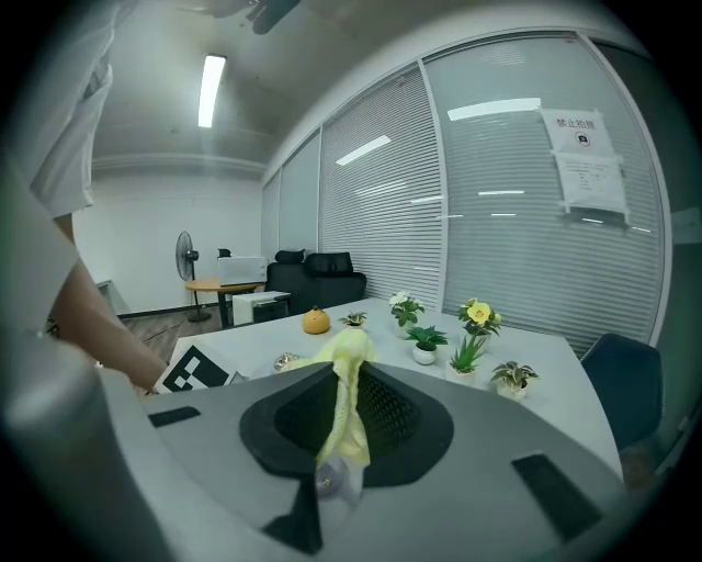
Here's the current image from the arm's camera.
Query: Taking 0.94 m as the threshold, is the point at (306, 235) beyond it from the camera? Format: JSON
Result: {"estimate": true}
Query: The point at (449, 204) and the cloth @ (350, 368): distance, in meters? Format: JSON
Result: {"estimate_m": 0.9}
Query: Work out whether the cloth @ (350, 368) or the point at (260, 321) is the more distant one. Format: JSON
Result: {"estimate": "point at (260, 321)"}
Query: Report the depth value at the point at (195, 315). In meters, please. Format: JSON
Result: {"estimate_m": 2.2}
